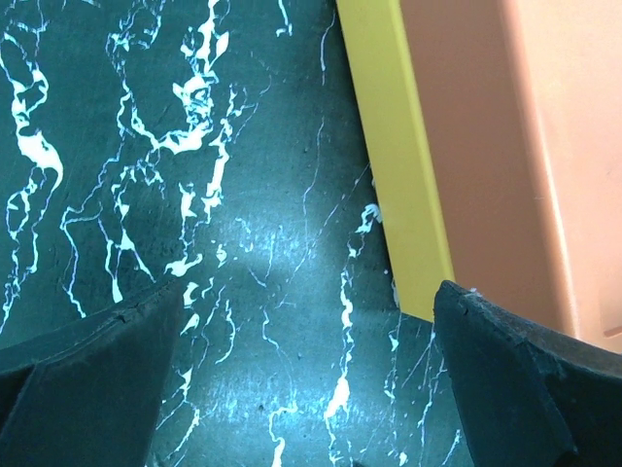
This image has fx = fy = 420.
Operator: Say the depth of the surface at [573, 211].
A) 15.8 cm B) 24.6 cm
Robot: A
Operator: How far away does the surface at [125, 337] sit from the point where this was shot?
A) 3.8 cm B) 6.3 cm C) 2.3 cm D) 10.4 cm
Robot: D
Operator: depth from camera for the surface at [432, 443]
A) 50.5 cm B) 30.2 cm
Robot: B
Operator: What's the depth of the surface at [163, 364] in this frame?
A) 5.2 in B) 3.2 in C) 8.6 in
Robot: A
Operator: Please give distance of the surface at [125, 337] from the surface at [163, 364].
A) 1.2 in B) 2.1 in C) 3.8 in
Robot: A
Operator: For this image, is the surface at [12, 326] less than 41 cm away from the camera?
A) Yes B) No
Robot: A
